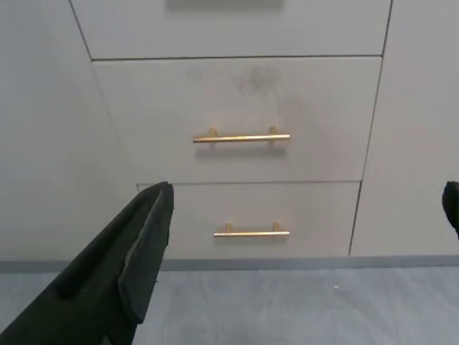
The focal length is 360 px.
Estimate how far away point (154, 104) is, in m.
0.555
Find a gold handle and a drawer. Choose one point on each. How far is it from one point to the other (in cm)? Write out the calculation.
Gold handle: at (274, 135), depth ≈ 57.2 cm
Drawer: at (305, 96), depth ≈ 54.7 cm
Offset in the image plane ≈ 7.3 cm
Depth offset = 57.2 − 54.7 = 2.5 cm
Straight-line distance = √(offset in the image plane² + depth offset²) = √(7.3² + 2.5²) = 7.7 cm
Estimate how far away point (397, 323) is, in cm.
81.7
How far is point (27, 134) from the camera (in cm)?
59.4
